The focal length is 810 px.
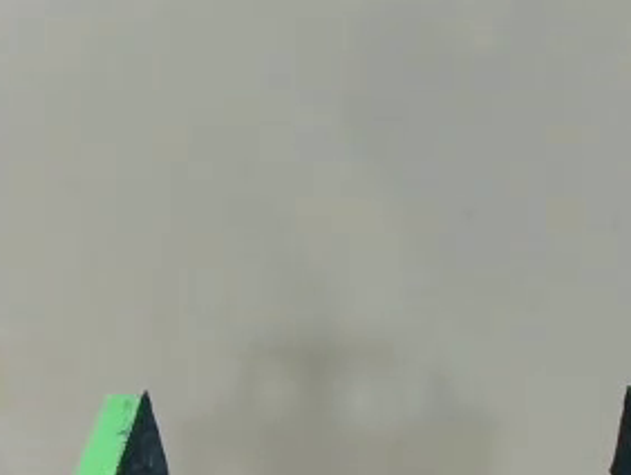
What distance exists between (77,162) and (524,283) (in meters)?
0.268

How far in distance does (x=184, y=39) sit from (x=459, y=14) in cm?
17.0

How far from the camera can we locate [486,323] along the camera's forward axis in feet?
1.465

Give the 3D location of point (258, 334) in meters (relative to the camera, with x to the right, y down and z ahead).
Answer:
(-0.032, 0.054, 0.445)

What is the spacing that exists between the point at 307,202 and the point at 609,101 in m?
0.196

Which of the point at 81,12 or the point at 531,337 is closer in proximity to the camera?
the point at 531,337

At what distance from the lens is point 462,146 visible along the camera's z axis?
467 millimetres

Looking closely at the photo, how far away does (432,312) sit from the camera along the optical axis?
44.8 centimetres

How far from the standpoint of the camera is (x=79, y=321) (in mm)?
447

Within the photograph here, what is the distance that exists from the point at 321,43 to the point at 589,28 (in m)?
0.171

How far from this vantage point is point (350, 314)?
44.8 centimetres

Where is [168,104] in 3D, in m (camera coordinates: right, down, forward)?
(-0.087, -0.078, 0.472)

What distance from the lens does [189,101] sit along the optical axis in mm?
472

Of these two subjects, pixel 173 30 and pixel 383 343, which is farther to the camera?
pixel 173 30

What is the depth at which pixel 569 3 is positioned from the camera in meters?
0.487

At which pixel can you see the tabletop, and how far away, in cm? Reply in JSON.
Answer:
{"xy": [361, 72], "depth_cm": 47.6}

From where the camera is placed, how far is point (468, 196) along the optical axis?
1.512ft
